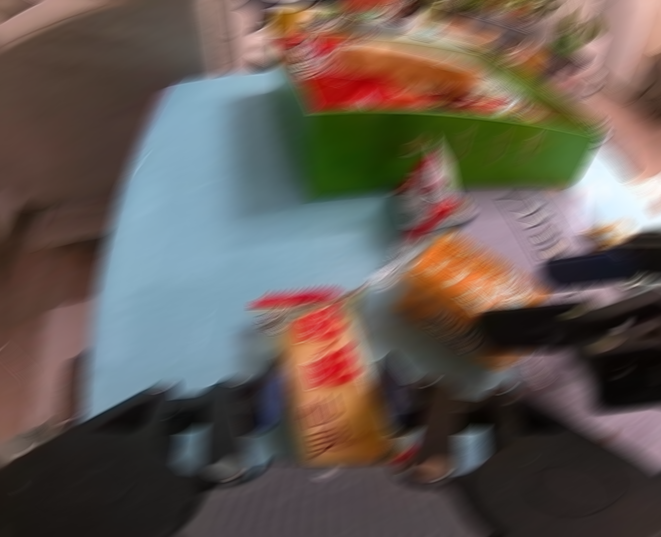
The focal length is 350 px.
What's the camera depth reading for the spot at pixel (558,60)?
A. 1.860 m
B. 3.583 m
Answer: A
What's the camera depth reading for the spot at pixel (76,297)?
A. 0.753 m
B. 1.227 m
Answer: A
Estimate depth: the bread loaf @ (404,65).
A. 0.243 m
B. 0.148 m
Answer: A
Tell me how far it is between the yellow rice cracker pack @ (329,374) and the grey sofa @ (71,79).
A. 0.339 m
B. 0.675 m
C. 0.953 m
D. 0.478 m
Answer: D
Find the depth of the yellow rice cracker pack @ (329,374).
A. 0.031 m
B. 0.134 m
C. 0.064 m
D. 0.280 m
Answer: B
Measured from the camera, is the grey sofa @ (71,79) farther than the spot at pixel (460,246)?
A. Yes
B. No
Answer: A
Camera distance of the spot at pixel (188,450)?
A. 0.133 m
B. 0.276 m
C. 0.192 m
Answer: A
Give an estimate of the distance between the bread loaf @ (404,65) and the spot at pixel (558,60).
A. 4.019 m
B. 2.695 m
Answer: B
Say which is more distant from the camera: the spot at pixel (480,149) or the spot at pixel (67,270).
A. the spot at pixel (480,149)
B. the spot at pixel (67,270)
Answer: B
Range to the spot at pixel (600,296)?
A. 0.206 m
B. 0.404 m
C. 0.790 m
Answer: A
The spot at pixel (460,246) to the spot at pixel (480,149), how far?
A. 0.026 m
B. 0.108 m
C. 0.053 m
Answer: B
